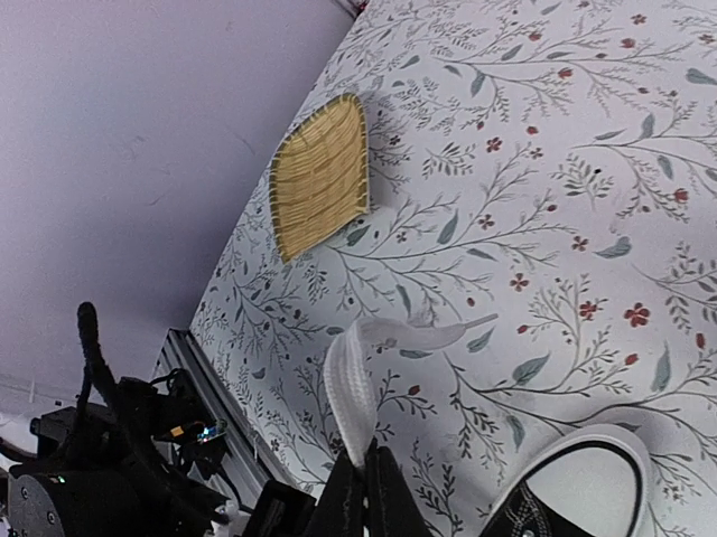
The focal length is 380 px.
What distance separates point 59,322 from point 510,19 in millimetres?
822

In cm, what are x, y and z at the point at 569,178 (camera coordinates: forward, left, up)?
(26.5, -16.5, 6.9)

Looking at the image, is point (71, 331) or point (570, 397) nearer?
point (570, 397)

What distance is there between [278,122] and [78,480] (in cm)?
65.2

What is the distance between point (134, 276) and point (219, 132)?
29.3 cm

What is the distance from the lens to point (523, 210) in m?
0.285

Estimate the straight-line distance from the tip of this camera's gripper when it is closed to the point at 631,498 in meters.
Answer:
0.163

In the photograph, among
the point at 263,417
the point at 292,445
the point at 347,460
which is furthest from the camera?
the point at 263,417

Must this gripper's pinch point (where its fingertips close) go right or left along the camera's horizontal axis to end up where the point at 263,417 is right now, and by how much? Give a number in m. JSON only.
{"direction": "left", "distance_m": 0.111}

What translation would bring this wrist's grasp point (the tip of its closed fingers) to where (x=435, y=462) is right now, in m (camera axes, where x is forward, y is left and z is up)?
(0.167, -0.055, -0.097)

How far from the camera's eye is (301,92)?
2.212 ft

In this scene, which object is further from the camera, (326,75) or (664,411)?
(326,75)

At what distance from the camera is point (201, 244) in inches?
25.69

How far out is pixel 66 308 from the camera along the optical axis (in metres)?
0.526

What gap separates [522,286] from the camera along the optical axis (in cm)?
26.6

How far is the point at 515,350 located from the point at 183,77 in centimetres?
61.7

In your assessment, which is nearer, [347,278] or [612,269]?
[612,269]

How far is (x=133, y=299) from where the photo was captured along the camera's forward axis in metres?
0.602

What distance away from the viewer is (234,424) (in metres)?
0.434

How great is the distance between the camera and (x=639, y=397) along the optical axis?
18.4cm

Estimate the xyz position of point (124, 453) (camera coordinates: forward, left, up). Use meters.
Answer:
(0.195, 0.153, -0.122)

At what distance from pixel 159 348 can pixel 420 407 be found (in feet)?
1.890

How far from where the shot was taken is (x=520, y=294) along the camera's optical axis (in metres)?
0.265

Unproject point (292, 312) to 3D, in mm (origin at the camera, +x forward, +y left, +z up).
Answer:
(429, 77, -53)

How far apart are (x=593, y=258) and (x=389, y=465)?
0.228 m

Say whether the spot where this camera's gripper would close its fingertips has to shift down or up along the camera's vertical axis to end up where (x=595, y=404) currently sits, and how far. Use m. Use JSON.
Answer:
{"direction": "down", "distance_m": 0.036}

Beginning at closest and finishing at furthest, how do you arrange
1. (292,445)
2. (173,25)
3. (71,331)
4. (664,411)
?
(664,411) → (292,445) → (173,25) → (71,331)
